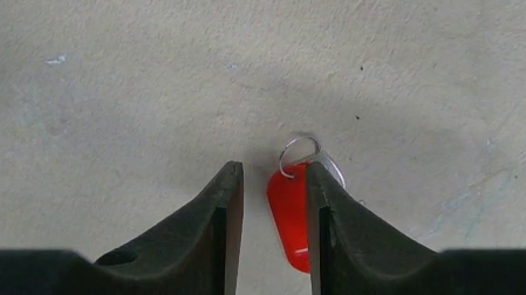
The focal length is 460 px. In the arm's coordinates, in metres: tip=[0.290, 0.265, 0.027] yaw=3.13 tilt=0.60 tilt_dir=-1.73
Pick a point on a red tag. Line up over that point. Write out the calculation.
Red tag: pixel (286, 192)
Spot straight below the gripper: (269, 155)
Offset right in the picture ≈ 0.005 m
Offset up in the picture ≈ -0.013 m
Picture right, in the arm's axes = (cos(yaw), sin(yaw)) = (cos(3.13), sin(3.13)) = (-1.000, 0.012)
Picture up, in the arm's axes = (-sin(yaw), cos(yaw)) = (-0.012, -1.000)
Move = offset right × picture right + offset up × picture up = 0.005 × (-1.000, 0.012) + (-0.013) × (-0.012, -1.000) = (-0.005, 0.013) m
Goal = tip + move = (0.290, 0.265) + (-0.005, 0.013) = (0.285, 0.278) m
Length of the move = √((-0.005)² + 0.013²) = 0.014 m
Lined up before moving (within 0.02 m)? 0.014 < 0.02, so yes
